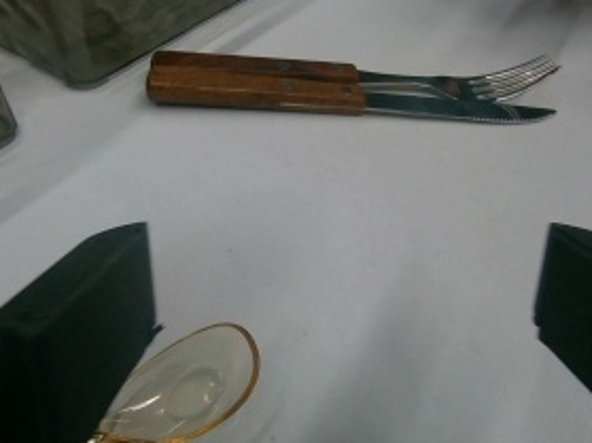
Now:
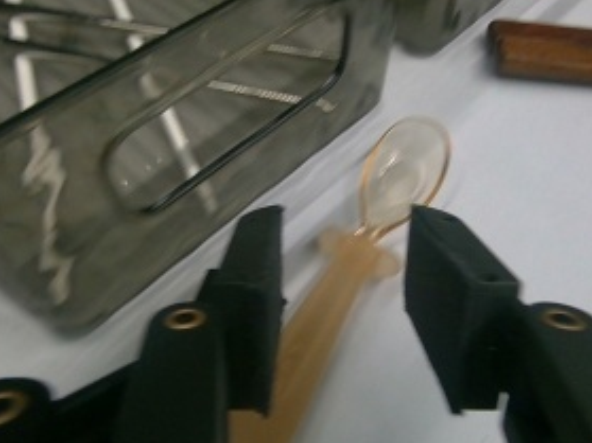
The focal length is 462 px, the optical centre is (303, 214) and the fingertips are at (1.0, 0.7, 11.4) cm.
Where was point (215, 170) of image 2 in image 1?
out of view
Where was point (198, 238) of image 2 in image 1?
out of view
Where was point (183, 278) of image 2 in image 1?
out of view
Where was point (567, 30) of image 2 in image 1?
[225, 58]
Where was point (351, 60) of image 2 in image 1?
out of view
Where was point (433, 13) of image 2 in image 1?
[76, 46]
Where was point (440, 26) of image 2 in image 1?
[89, 58]
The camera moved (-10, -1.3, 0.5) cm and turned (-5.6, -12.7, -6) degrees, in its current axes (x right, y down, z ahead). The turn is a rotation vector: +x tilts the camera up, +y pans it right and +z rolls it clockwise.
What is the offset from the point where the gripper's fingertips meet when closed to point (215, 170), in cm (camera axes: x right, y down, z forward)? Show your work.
Match in image 1: out of view, so can't triangulate
Depth by eye ≈ 13.5 cm
Right of the camera = (x - centre x) × depth / focal length = (215 - 303) × 13.5 / 462 = -2.6 cm
Down from the camera = (y - centre y) × depth / focal length = (170 - 214) × 13.5 / 462 = -1.3 cm
From the fingertips = (right, down, depth) - fingertips = (-2.6, -1.3, 13.5) - (1.0, 0.7, 11.4) = (-3.6, -2.0, 2.1) cm
Would closing now pinch that exact spot? no
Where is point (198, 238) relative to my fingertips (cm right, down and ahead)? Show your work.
Match in image 1: out of view, so can't triangulate
Depth by eye ≈ 15.1 cm
Right of the camera = (x - centre x) × depth / focal length = (198 - 303) × 15.1 / 462 = -3.4 cm
Down from the camera = (y - centre y) × depth / focal length = (238 - 214) × 15.1 / 462 = 0.8 cm
From the fingertips = (right, down, depth) - fingertips = (-3.4, 0.8, 15.1) - (1.0, 0.7, 11.4) = (-4.4, 0.1, 3.7) cm
Would closing now pinch that exact spot? no
